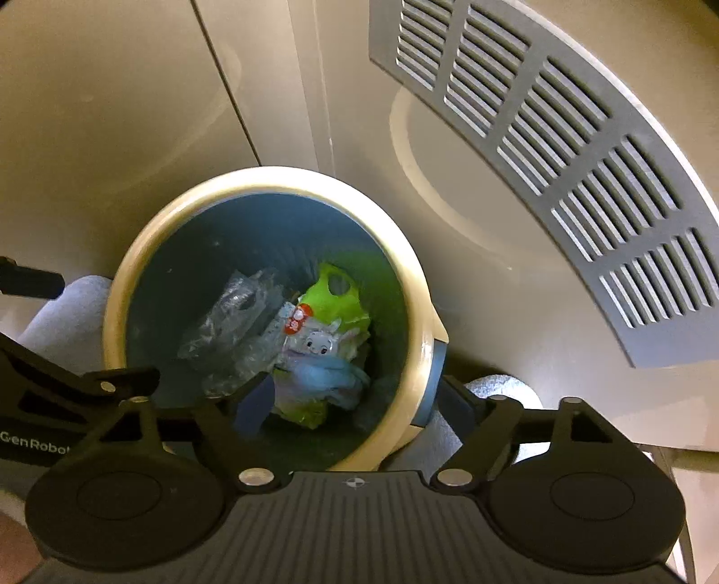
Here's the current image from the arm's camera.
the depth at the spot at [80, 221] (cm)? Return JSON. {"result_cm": 22.2}
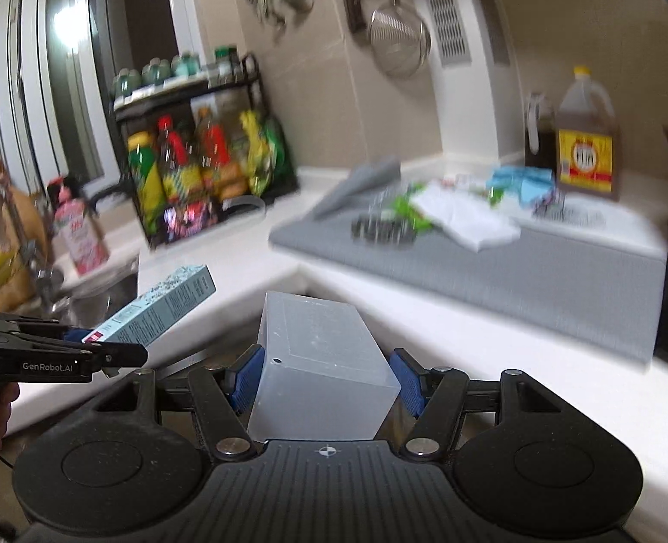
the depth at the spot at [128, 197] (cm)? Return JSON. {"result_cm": 80.3}
